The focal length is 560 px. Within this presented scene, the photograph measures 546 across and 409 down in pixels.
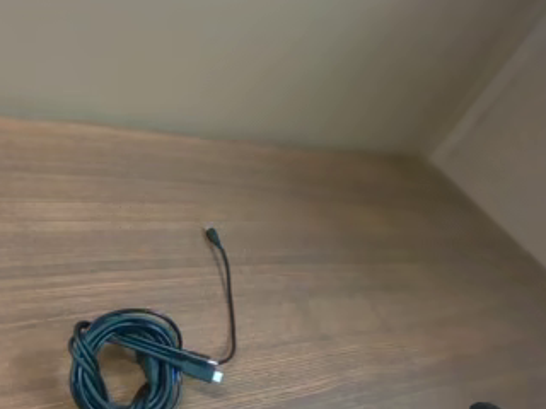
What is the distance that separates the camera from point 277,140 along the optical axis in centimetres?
85.9

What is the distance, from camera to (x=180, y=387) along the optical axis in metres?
0.40

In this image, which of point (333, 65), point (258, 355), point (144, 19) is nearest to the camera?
point (258, 355)

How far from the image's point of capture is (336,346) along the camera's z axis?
54.7 centimetres

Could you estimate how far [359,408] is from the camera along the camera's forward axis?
0.50m

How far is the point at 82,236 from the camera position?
490 mm

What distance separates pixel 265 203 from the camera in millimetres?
695

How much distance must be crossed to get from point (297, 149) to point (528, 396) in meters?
0.45

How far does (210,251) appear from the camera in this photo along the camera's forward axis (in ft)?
1.86

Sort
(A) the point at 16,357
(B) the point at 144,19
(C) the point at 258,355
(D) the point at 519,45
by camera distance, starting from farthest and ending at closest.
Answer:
1. (D) the point at 519,45
2. (B) the point at 144,19
3. (C) the point at 258,355
4. (A) the point at 16,357

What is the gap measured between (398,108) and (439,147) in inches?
7.48

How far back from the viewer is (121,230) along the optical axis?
1.716 feet

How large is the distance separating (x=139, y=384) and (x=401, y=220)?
0.54m

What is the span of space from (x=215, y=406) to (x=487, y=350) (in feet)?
1.29

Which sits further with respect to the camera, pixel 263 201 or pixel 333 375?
pixel 263 201

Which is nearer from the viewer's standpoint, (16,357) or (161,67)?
(16,357)

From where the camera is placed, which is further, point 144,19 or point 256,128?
point 256,128

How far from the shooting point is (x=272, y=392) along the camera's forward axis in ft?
1.51

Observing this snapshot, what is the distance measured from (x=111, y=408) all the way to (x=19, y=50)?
38.7 cm

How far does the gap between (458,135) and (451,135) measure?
0.039 ft

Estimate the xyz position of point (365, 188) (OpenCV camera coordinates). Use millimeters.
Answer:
(139, -24, 878)

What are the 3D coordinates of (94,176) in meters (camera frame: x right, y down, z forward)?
(-0.189, -0.030, 0.569)

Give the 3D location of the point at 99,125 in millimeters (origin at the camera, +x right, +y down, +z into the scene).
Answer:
(-208, -95, 647)
